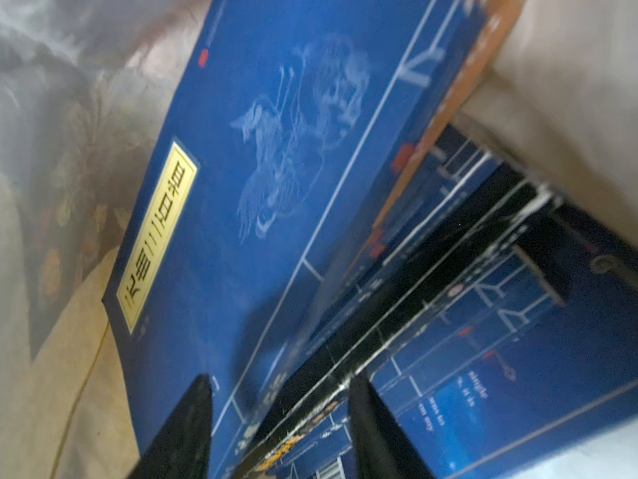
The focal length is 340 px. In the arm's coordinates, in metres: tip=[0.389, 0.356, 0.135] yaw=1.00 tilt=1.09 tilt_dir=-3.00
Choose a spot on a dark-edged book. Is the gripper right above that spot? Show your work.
Dark-edged book: at (411, 311)
Spot straight below the gripper: (439, 369)
Offset right in the image ≈ 0.006 m (as if seen from straight overhead; perspective puts the point's pixel left of the landing spot)
Offset up in the image ≈ 0.023 m
Image right, in the arm's axes = (cos(yaw), sin(yaw)) = (cos(1.00), sin(1.00)) = (0.540, 0.841)
Image up, in the arm's axes = (-sin(yaw), cos(yaw)) = (-0.841, 0.540)
Move = offset right × image right + offset up × image up = 0.006 × (0.540, 0.841) + 0.023 × (-0.841, 0.540) = (-0.016, 0.017) m
Goal = tip + move = (0.389, 0.356) + (-0.016, 0.017) = (0.373, 0.373) m
Length of the move = √((-0.016)² + 0.017²) = 0.023 m
Lined up (within 0.02 m)? 0.023 ≥ 0.02, so no
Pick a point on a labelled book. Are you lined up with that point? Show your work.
Labelled book: at (280, 149)
Spot straight below the gripper: (439, 369)
Offset right in the image ≈ 0.003 m
Offset up in the image ≈ 0.069 m
Image right, in the arm's axes = (cos(yaw), sin(yaw)) = (cos(1.00), sin(1.00)) = (0.540, 0.841)
Image up, in the arm's axes = (-sin(yaw), cos(yaw)) = (-0.841, 0.540)
Move = offset right × image right + offset up × image up = 0.003 × (0.540, 0.841) + 0.069 × (-0.841, 0.540) = (-0.056, 0.040) m
Goal = tip + move = (0.389, 0.356) + (-0.056, 0.040) = (0.333, 0.396) m
Length of the move = √((-0.056)² + 0.040²) = 0.069 m
Lined up (within 0.02 m)? 0.069 ≥ 0.02, so no
